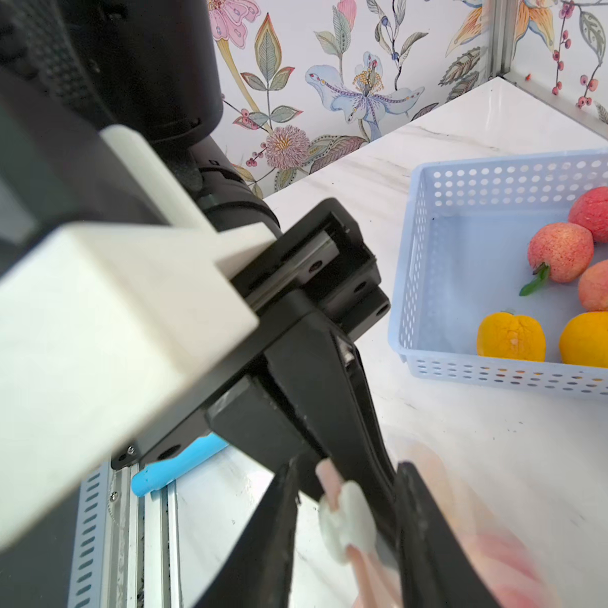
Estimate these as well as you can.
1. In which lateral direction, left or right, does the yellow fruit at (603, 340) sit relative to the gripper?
right
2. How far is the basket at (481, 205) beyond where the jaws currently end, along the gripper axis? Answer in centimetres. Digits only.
39.6
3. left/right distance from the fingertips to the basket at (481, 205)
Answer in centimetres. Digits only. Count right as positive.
18.2
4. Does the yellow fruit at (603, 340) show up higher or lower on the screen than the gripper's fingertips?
higher
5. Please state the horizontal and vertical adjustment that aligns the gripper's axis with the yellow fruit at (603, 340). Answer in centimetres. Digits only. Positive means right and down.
22.6, 8.1
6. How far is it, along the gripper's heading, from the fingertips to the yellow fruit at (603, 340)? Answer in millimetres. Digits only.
187
